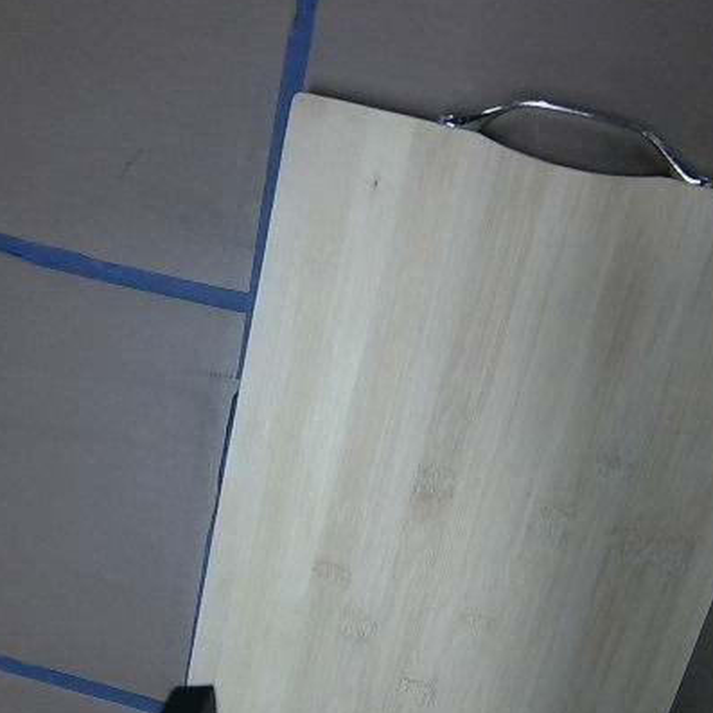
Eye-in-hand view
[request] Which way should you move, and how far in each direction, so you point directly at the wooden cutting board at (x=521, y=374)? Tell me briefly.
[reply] I'd say 41 millimeters right and 48 millimeters up.
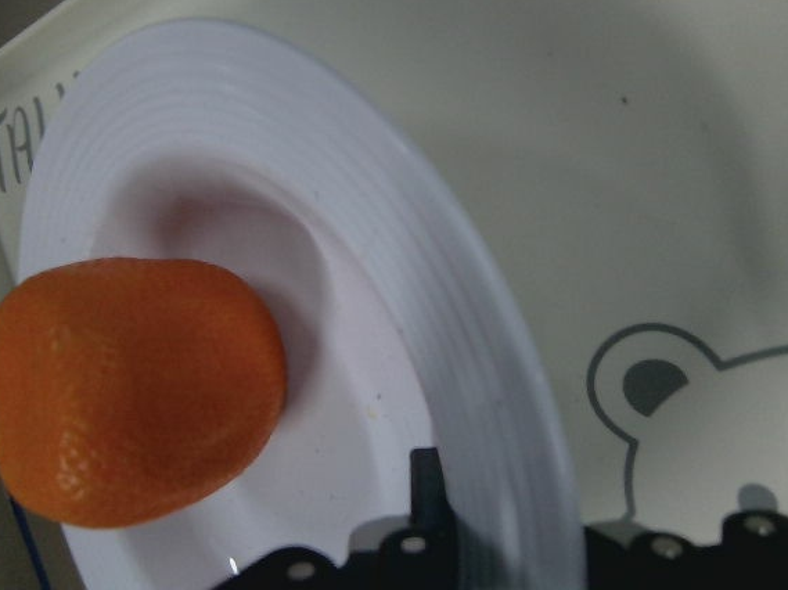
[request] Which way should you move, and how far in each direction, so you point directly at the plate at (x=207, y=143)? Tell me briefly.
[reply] I'd say 57 millimeters left and 85 millimeters up.
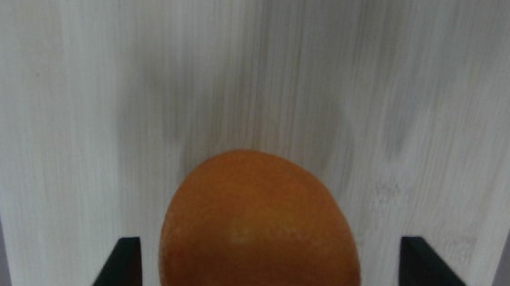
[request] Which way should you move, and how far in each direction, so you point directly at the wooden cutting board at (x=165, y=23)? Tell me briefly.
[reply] I'd say 39 millimeters left and 85 millimeters up.
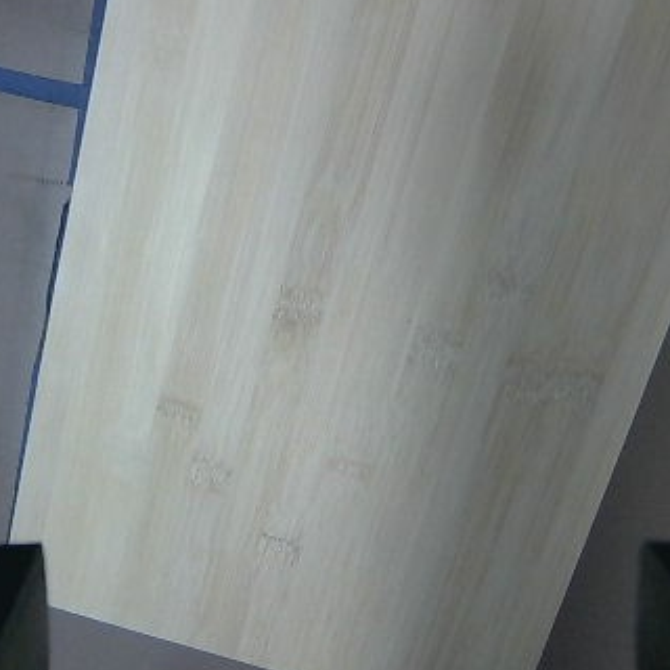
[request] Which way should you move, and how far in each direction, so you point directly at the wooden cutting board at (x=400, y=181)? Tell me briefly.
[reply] I'd say 41 millimeters right and 48 millimeters up.
